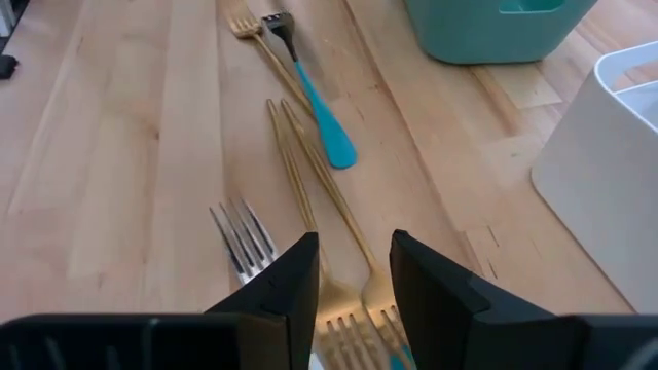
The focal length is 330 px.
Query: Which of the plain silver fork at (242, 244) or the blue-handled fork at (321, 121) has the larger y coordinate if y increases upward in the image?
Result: The blue-handled fork.
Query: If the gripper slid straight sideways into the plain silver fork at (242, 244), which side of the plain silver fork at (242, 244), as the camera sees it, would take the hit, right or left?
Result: Right.
